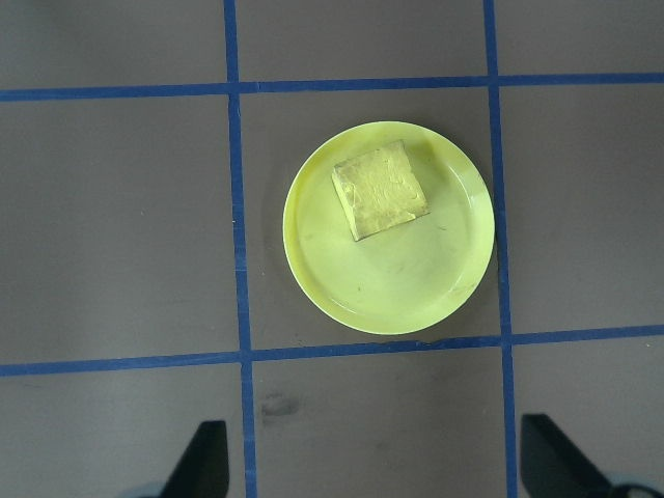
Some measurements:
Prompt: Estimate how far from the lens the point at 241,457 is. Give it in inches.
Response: ~16.7 inches

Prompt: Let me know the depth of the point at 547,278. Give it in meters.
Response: ~0.439 meters

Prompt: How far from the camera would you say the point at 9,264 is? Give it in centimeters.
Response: ~41.0 centimeters

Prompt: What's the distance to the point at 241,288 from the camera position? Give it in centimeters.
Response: ~42.2 centimeters

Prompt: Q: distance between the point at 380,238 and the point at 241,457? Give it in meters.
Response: ~0.229 meters

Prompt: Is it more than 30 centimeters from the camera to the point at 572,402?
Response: yep

